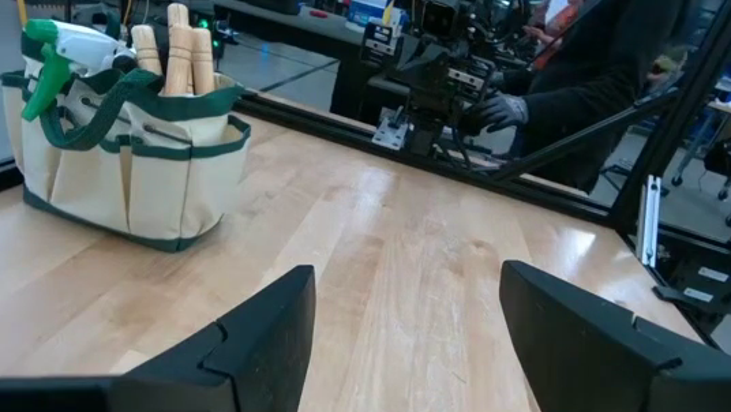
camera-to-point (104, 138) distance	32.0 centimetres
shallower of point (559, 259) and point (115, 178)	point (115, 178)
estimated depth of point (353, 396)	30.0 centimetres
camera range to point (606, 123)	69.6 centimetres
point (104, 171) depth (from camera)	34.1 centimetres
point (722, 71) z distance from camera	62.8 centimetres
dist point (104, 138) to point (722, 71)	78.3 centimetres
